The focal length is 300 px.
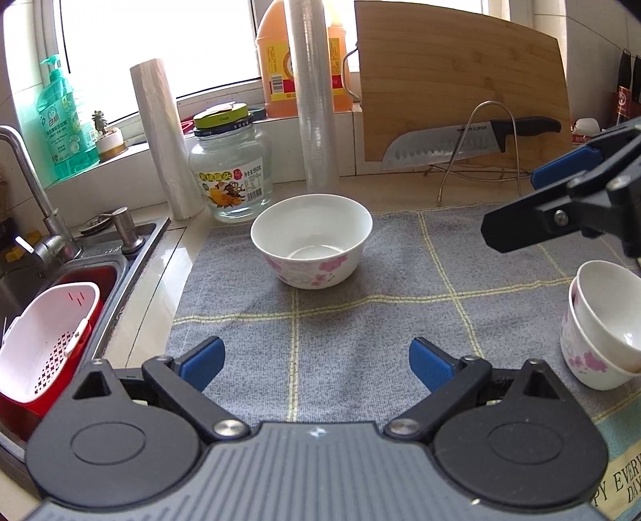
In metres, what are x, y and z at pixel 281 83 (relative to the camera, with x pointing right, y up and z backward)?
(-0.053, 0.275, -0.380)

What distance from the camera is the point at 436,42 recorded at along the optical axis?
0.30 meters

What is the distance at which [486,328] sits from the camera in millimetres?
220

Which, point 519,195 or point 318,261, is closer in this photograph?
point 318,261

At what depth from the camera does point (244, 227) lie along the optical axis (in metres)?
0.37

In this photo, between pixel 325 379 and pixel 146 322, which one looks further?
pixel 146 322

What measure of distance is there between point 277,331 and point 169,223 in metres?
0.29

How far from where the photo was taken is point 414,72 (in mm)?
322

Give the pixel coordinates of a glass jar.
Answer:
(230, 172)

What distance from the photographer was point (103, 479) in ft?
0.10

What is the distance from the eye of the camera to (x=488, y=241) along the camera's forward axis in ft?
0.35

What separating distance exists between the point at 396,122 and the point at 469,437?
0.39m

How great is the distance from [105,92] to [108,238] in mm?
360

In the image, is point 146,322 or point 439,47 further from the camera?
point 439,47

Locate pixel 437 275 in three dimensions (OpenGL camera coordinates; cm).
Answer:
(11.8, -0.6, -27.7)

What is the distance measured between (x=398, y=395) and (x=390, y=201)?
0.28m

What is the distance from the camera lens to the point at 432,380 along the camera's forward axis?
0.11m

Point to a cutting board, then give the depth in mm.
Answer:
[461, 80], 317 mm

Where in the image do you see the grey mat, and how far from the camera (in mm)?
(361,321), 241 mm

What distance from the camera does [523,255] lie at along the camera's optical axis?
0.28 meters

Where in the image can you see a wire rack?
(473, 140)
